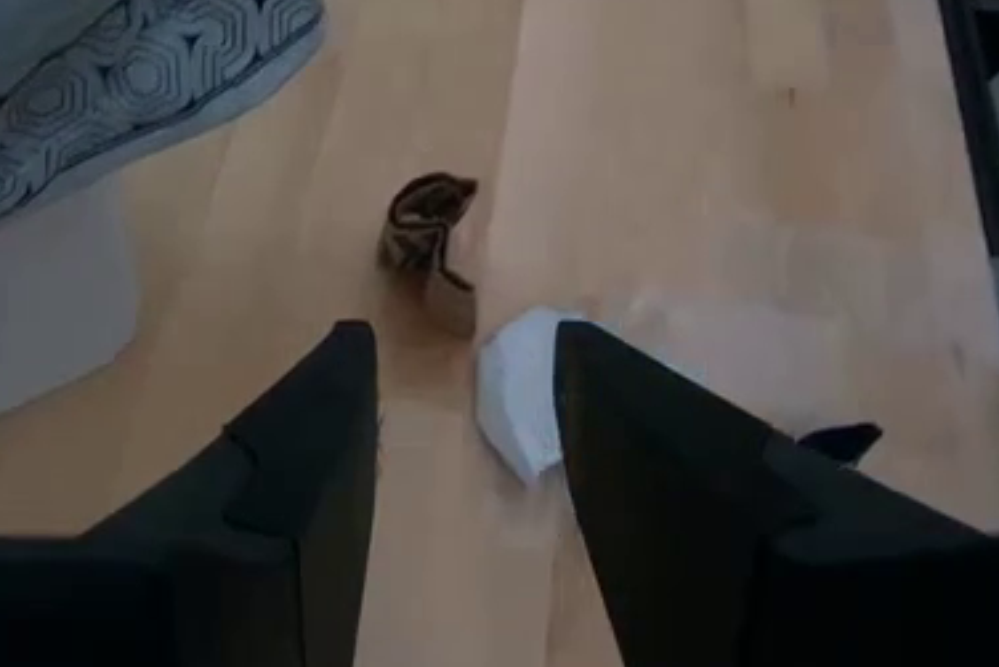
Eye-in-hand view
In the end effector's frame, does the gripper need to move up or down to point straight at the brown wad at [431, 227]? Down
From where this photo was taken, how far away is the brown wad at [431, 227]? 33.8 centimeters
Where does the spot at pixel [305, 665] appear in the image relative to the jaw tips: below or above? Below
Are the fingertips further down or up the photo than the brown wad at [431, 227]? Down
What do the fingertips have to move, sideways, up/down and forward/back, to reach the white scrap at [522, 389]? Right by 4.1 centimeters, down by 13.3 centimeters and forward by 21.1 centimeters
